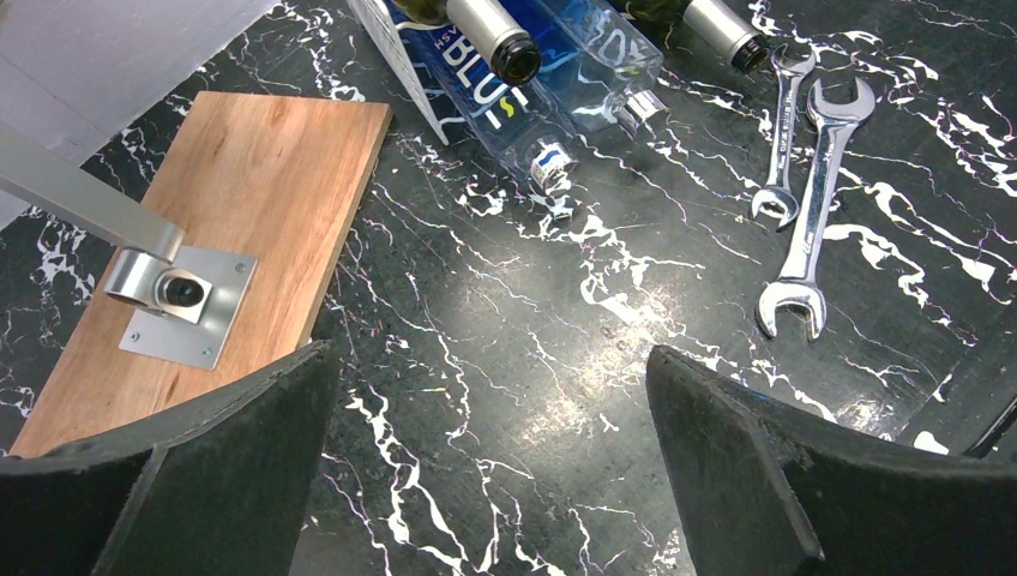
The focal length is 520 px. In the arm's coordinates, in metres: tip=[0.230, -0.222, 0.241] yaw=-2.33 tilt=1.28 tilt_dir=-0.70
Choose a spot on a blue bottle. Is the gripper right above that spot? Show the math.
Blue bottle: pixel (602, 63)
Spot straight below the gripper: (554, 444)
Error right in the image ≈ 0.051 m
Error up in the image ≈ 0.261 m
Image right, in the arm's axes = (cos(yaw), sin(yaw)) = (cos(-2.33), sin(-2.33)) = (-0.688, -0.725)
Image up, in the arm's axes = (-sin(yaw), cos(yaw)) = (0.725, -0.688)
Move = error right × image right + error up × image up = 0.051 × (-0.688, -0.725) + 0.261 × (0.725, -0.688) = (0.154, -0.217) m
New position = tip + move = (0.230, -0.222) + (0.154, -0.217) = (0.384, -0.439) m
Length of the move = √(0.154² + (-0.217)²) = 0.266 m
Lined up (within 0.02 m)? 0.266 ≥ 0.02, so no
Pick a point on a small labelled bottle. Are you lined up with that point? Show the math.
Small labelled bottle: pixel (503, 42)
Spot straight below the gripper: (554, 444)
Error right in the image ≈ -0.008 m
Error up in the image ≈ 0.199 m
Image right, in the arm's axes = (cos(yaw), sin(yaw)) = (cos(-2.33), sin(-2.33)) = (-0.688, -0.725)
Image up, in the arm's axes = (-sin(yaw), cos(yaw)) = (0.725, -0.688)
Move = error right × image right + error up × image up = -0.008 × (-0.688, -0.725) + 0.199 × (0.725, -0.688) = (0.150, -0.131) m
New position = tip + move = (0.230, -0.222) + (0.150, -0.131) = (0.380, -0.353) m
Length of the move = √(0.150² + (-0.131)²) = 0.199 m
Lined up (within 0.02 m)? 0.199 ≥ 0.02, so no
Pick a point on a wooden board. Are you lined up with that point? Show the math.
Wooden board: pixel (259, 183)
Spot straight below the gripper: (554, 444)
Error right in the image ≈ -0.258 m
Error up in the image ≈ 0.233 m
Image right, in the arm's axes = (cos(yaw), sin(yaw)) = (cos(-2.33), sin(-2.33)) = (-0.688, -0.725)
Image up, in the arm's axes = (-sin(yaw), cos(yaw)) = (0.725, -0.688)
Move = error right × image right + error up × image up = -0.258 × (-0.688, -0.725) + 0.233 × (0.725, -0.688) = (0.346, 0.027) m
New position = tip + move = (0.230, -0.222) + (0.346, 0.027) = (0.576, -0.195) m
Length of the move = √(0.346² + 0.027²) = 0.347 m
Lined up (within 0.02 m)? 0.347 ≥ 0.02, so no
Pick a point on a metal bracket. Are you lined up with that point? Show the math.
Metal bracket: pixel (160, 336)
Spot straight below the gripper: (554, 444)
Error right in the image ≈ -0.323 m
Error up in the image ≈ 0.089 m
Image right, in the arm's axes = (cos(yaw), sin(yaw)) = (cos(-2.33), sin(-2.33)) = (-0.688, -0.725)
Image up, in the arm's axes = (-sin(yaw), cos(yaw)) = (0.725, -0.688)
Move = error right × image right + error up × image up = -0.323 × (-0.688, -0.725) + 0.089 × (0.725, -0.688) = (0.287, 0.173) m
New position = tip + move = (0.230, -0.222) + (0.287, 0.173) = (0.517, -0.049) m
Length of the move = √(0.287² + 0.173²) = 0.335 m
Lined up (within 0.02 m)? 0.335 ≥ 0.02, so no
